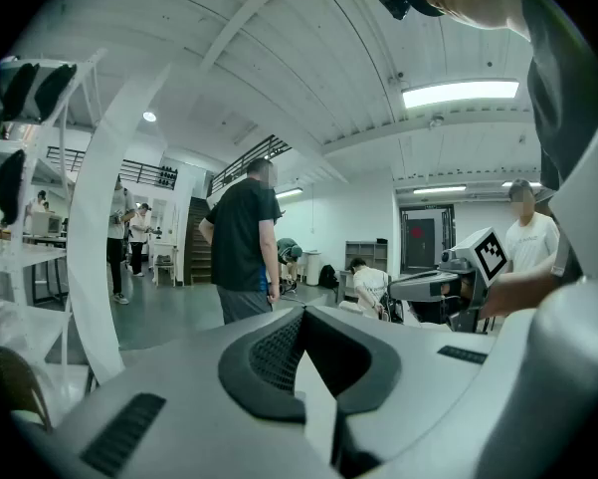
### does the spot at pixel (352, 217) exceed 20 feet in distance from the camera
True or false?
False

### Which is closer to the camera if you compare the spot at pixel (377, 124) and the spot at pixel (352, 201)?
I'd say the spot at pixel (377, 124).

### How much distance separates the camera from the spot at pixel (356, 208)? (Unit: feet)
Its depth is about 10 feet.

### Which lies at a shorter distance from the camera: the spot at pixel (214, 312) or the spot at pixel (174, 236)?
The closer one is the spot at pixel (214, 312).

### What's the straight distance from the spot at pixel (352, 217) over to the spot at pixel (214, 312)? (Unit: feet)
My estimate is 10 feet.

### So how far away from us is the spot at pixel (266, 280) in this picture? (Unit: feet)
Depth: 3 feet.

